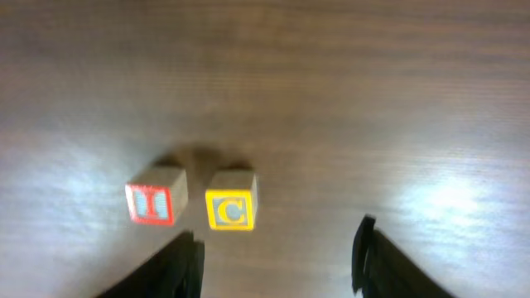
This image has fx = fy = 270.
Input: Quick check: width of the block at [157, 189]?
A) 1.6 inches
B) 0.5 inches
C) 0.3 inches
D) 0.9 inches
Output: A
